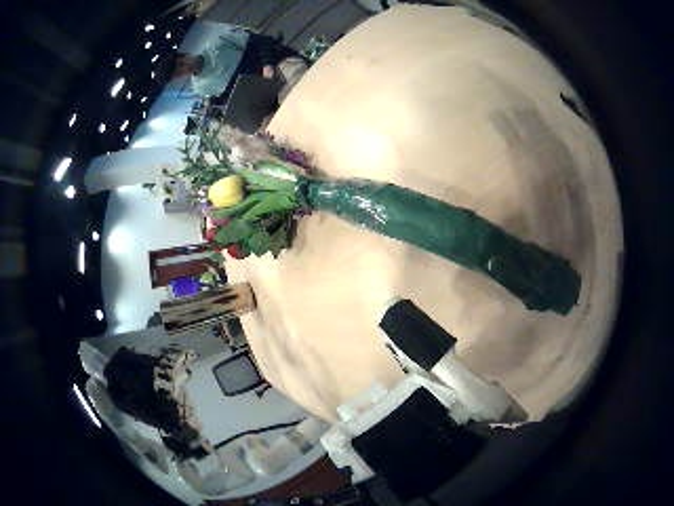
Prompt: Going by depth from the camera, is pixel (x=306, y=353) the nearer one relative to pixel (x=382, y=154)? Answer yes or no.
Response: No.

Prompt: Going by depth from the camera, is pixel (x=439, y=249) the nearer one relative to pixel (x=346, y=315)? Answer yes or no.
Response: Yes.

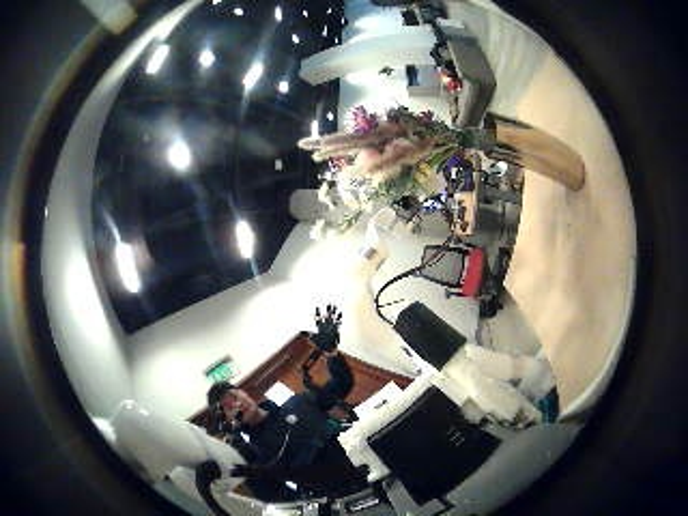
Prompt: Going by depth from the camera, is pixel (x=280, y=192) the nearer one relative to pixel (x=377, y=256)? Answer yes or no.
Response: No.

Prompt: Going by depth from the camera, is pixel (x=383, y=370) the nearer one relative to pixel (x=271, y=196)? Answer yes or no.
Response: Yes.

